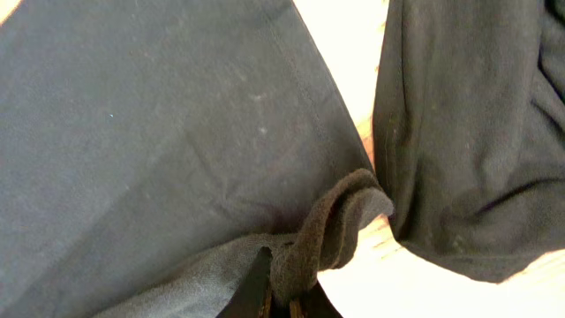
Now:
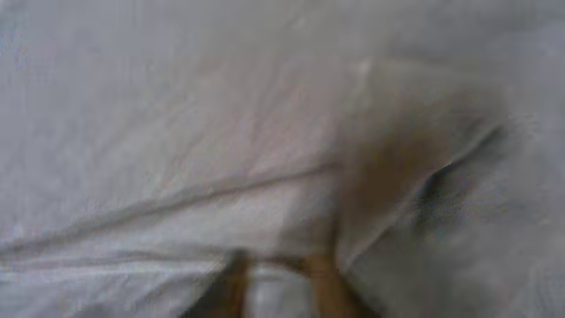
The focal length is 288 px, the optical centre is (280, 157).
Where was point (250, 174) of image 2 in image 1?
[148, 166]
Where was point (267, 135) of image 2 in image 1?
[151, 136]
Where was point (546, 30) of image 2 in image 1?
[284, 19]
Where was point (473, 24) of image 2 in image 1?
[246, 25]
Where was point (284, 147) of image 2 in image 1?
[164, 140]
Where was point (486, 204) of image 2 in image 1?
[293, 135]
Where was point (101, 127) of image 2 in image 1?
[38, 169]
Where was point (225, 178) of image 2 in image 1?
[133, 175]
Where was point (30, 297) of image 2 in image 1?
out of view
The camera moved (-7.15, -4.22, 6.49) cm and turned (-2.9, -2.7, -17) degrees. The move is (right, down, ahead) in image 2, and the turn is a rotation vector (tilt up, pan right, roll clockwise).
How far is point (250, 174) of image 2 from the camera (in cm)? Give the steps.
In image 1: (148, 166)
Lens distortion: small
Corrected for the turn = (148, 166) rotated by (2.9, 2.7, 17) degrees = (169, 115)
Disparity in x = 169 − 250 = -81 px
Pixels from centre = 169 − 280 = -111 px
Depth = (focal length × move right − pixels from centre × move ahead) / disparity = (288 × (-7.15) − (-111) × 6.49) / (-81) = (-2059.2 − (-720.39)) / (-81) = -1338.81 / (-81) = 16.5 cm
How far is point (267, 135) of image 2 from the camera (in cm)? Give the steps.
In image 1: (151, 136)
Lens distortion: small
Corrected for the turn = (151, 136) rotated by (2.9, 2.7, 17) degrees = (179, 88)
Disparity in x = 179 − 267 = -88 px
Pixels from centre = 179 − 280 = -101 px
Depth = (focal length × move right − pixels from centre × move ahead) / disparity = (288 × (-7.15) − (-101) × 6.49) / (-88) = (-2059.2 − (-655.49)) / (-88) = -1403.71 / (-88) = 16.0 cm
